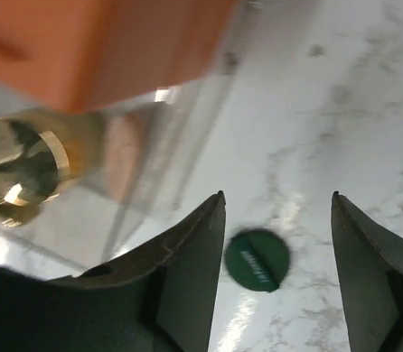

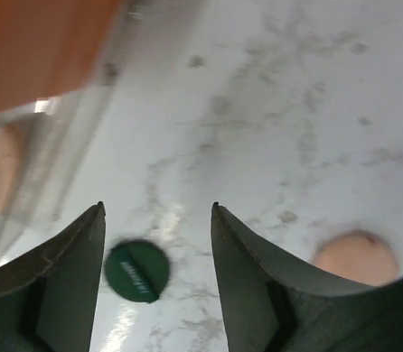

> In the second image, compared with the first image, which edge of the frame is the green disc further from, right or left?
right
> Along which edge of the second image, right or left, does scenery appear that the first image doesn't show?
right
